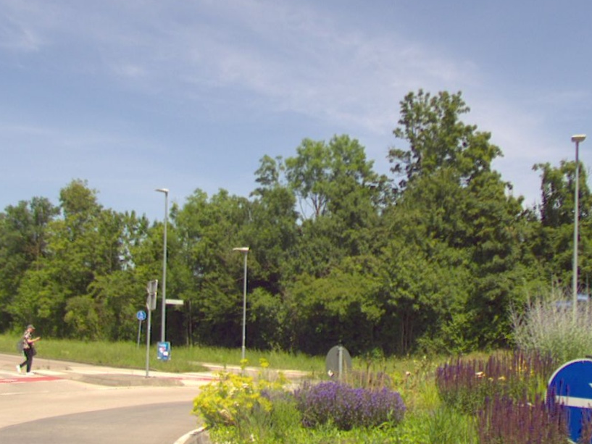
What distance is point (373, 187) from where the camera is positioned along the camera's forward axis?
5342cm

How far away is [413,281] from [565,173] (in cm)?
935

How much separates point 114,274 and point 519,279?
151 ft

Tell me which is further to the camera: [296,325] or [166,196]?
[296,325]

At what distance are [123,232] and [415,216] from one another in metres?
39.6

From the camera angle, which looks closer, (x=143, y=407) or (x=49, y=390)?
(x=143, y=407)

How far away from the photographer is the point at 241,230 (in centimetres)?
5003

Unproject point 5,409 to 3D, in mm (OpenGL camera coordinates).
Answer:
(-6381, -3983, -15220)

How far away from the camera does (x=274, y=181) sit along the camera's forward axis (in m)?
62.0

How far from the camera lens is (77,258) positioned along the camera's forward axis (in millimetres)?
68070

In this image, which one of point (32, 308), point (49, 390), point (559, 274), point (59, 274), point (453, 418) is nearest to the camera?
point (453, 418)

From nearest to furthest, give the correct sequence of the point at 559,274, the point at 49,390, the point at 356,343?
the point at 49,390, the point at 559,274, the point at 356,343

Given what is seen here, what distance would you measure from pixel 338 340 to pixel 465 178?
15363mm

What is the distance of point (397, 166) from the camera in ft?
181

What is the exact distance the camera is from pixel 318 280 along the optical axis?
4337cm

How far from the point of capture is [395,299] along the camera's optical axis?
36166 millimetres

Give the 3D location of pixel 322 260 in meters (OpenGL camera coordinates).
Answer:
(1.57, -2.28, -43.65)

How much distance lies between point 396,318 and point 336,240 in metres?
8.57

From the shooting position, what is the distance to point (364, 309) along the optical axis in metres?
37.6

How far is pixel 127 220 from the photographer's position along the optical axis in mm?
72136

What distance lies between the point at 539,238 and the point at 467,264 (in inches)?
155

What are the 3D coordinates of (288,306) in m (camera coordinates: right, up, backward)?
(-0.51, -5.06, -44.45)

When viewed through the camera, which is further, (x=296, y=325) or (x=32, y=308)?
(x=32, y=308)
